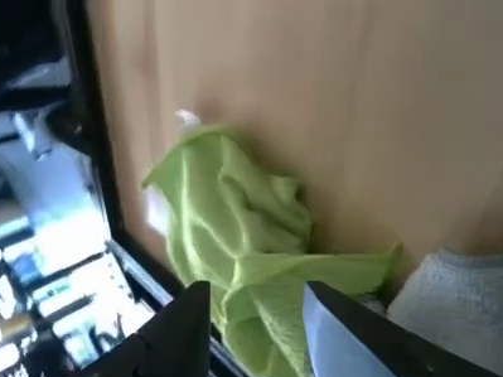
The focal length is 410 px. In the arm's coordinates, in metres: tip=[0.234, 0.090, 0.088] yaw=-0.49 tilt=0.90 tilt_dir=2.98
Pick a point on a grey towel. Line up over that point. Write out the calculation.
Grey towel: at (502, 303)
Spot straight below the gripper: (446, 186)
Error right in the image: about 0.037 m
Error up in the image: about -0.028 m
Image right, in the arm's axes = (cos(yaw), sin(yaw)) = (cos(-0.49), sin(-0.49)) = (0.882, -0.471)
Image up, in the arm's axes = (-sin(yaw), cos(yaw)) = (0.471, 0.882)
Move = error right * image right + error up * image up = 0.037 * (0.882, -0.471) + (-0.028) * (0.471, 0.882) = (0.019, -0.042) m
Goal = tip + move = (0.234, 0.090) + (0.019, -0.042) = (0.253, 0.048) m
Distance to move = sqrt(0.019^2 + (-0.042)^2) = 0.046 m
Lined up before the move (within 0.02 m)? 0.046 >= 0.02, so no
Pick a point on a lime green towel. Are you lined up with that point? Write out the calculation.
Lime green towel: at (236, 240)
Spot straight below the gripper: (446, 186)
Error right in the image: about -0.087 m
Error up in the image: about -0.059 m
Image right, in the arm's axes = (cos(yaw), sin(yaw)) = (cos(-0.49), sin(-0.49)) = (0.882, -0.471)
Image up, in the arm's axes = (-sin(yaw), cos(yaw)) = (0.471, 0.882)
Move = error right * image right + error up * image up = -0.087 * (0.882, -0.471) + (-0.059) * (0.471, 0.882) = (-0.105, -0.011) m
Goal = tip + move = (0.234, 0.090) + (-0.105, -0.011) = (0.129, 0.079) m
Distance to move = sqrt((-0.105)^2 + (-0.011)^2) = 0.106 m
Lined up (within 0.02 m)? 0.106 >= 0.02, so no
